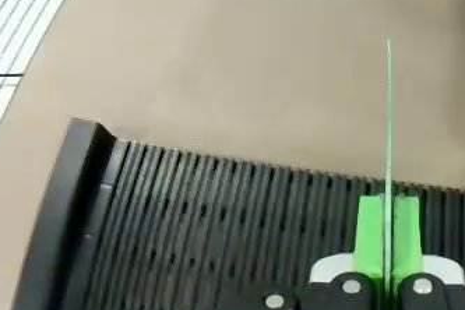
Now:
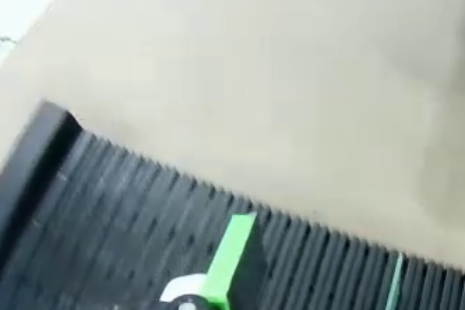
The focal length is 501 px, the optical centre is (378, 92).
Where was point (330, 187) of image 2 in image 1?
[360, 142]
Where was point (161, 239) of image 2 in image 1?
[214, 223]
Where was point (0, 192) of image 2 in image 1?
[49, 213]
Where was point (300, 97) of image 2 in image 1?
[314, 64]
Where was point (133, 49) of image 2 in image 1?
[144, 53]
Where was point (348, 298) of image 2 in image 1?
hidden
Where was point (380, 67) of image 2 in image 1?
[381, 23]
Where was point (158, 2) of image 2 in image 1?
[157, 3]
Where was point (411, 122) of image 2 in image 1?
[421, 68]
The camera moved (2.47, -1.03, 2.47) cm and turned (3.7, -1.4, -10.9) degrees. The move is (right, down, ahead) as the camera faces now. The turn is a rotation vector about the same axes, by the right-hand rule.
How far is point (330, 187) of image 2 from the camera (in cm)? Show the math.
Match in image 1: (360, 142)
Lens distortion: small
With the camera's turn undone = (360, 142) rotated by (-3.7, 1.4, 10.9) degrees = (360, 171)
Disparity in x = 360 - 330 = 30 px
Pixels from centre = 360 - 378 = -18 px
Depth = (focal length * move right - pixels from centre * move ahead) / disparity = (501 * 2.47 - (-18) * 2.47) / 30 = (1237.47 - (-44.46)) / 30 = 1281.93 / 30 = 42.7 cm
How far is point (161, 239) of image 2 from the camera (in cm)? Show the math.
Match in image 1: (214, 223)
Lens distortion: too large to triangulate
Depth: about 34.2 cm
